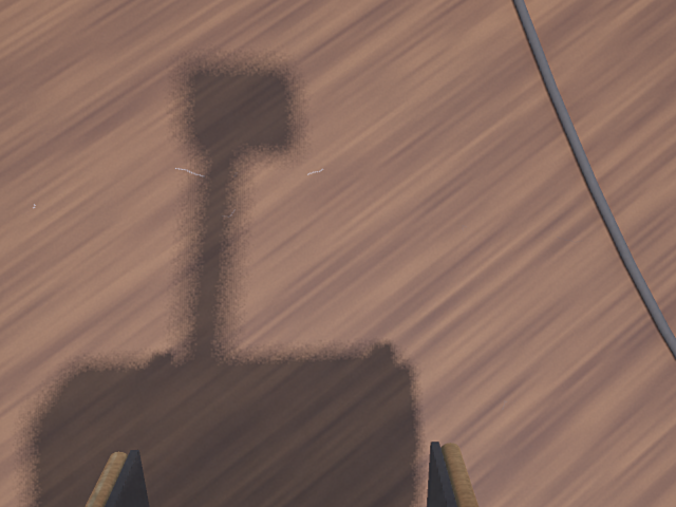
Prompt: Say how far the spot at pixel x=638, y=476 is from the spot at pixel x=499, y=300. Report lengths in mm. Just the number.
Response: 72

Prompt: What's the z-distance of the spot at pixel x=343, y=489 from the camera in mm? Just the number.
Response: 175

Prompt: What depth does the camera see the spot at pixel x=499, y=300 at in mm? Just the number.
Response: 186

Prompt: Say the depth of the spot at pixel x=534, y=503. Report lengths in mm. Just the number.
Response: 178

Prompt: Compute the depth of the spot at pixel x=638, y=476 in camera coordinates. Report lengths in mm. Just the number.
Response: 182

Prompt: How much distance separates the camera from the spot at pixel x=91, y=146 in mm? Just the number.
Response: 183

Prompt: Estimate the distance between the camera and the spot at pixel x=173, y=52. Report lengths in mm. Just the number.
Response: 190

